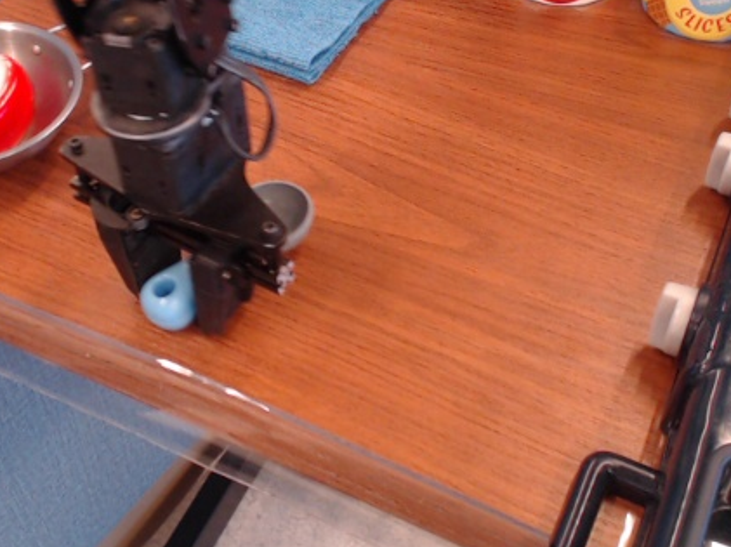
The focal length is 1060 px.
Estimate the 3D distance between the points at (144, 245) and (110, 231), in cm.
2.0
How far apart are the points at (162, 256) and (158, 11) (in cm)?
13.4
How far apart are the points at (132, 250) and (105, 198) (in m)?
0.03
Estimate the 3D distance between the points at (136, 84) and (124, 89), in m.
0.006
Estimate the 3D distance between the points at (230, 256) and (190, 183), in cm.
3.1
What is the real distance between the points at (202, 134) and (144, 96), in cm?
3.3
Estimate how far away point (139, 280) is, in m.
0.43
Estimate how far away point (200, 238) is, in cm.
40.1
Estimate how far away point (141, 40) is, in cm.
33.4
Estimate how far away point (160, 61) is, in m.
0.34
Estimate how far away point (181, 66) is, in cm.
35.3
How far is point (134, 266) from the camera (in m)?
0.43
